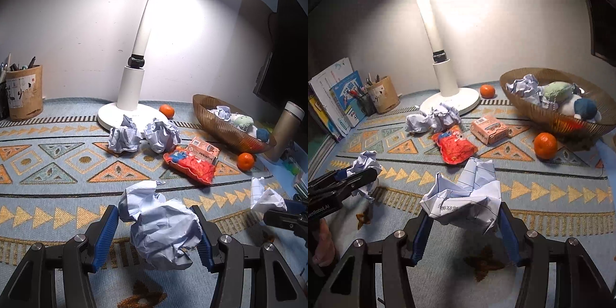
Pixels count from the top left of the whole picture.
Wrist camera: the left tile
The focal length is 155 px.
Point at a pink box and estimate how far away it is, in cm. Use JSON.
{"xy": [204, 151], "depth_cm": 27.6}
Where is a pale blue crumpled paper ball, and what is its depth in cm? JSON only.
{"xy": [161, 227], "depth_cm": 9.0}
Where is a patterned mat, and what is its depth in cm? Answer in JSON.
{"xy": [28, 181], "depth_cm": 15.9}
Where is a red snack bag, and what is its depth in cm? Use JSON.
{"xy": [191, 165], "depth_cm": 23.2}
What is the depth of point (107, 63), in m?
0.31
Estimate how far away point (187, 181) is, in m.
0.23
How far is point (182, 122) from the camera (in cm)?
40.4
